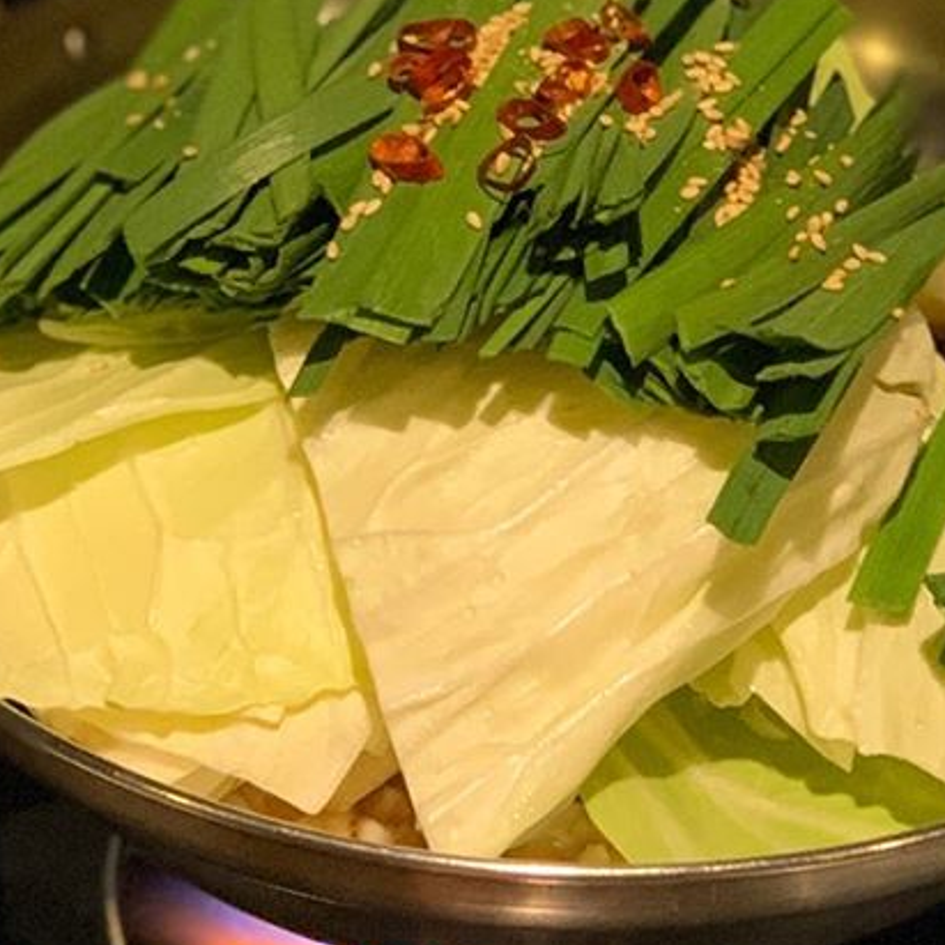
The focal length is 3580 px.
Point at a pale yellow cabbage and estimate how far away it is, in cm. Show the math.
Position in the image: (562, 555)
Endpoints: (359, 638), (930, 417)
Span in the image = √((930 − 359)² + (638 − 417)²) = 612 px
True span ≈ 9.1 cm
Distance from the camera = focal length × true span ÷ span in the image = 3580 × 9.1 ÷ 612 = 53.2 cm
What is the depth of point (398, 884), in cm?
48.1
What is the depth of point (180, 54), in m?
0.604
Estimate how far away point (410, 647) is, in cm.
52.4
